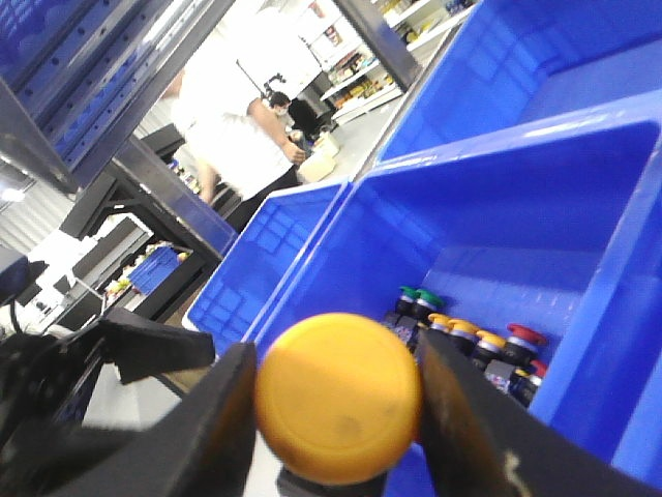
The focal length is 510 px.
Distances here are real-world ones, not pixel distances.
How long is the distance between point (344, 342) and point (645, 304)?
0.765ft

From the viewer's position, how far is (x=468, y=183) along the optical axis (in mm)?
528

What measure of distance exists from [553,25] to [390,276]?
42.2 cm

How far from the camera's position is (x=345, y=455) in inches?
3.99

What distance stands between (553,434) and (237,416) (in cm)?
5.3

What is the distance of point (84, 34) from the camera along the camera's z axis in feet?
1.663

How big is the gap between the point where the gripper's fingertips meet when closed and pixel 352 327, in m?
0.011

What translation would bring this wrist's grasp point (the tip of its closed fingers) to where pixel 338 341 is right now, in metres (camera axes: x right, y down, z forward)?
(0.000, -0.008, -0.001)

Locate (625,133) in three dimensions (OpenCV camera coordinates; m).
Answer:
(0.201, -0.070, 0.348)

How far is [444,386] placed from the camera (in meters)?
0.093

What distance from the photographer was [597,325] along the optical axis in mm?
268

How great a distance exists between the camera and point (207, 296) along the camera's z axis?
1.018 m

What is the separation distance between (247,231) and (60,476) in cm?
83.7

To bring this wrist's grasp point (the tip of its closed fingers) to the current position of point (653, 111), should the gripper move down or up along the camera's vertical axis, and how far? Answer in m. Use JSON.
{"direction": "up", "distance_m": 0.113}

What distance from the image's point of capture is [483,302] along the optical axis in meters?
0.590

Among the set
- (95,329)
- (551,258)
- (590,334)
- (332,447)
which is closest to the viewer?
(332,447)

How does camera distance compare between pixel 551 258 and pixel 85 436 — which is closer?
pixel 85 436

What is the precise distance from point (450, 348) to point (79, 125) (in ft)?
2.880

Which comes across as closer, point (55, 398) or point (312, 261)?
point (55, 398)

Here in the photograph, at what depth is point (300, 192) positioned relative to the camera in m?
0.904

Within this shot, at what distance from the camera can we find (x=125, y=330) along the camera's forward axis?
32.0 centimetres

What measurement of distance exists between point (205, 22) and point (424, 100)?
1.938 feet

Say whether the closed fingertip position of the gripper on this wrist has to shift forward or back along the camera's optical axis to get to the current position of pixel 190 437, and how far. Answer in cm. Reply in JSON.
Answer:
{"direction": "back", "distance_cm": 4.1}

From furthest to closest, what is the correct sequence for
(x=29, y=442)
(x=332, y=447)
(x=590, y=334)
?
(x=590, y=334)
(x=29, y=442)
(x=332, y=447)

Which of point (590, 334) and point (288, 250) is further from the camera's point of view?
point (288, 250)

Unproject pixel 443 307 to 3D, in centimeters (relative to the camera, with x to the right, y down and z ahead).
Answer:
(14.6, 8.8, 64.3)

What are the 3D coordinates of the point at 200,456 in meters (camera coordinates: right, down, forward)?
(-0.018, 0.031, 0.072)
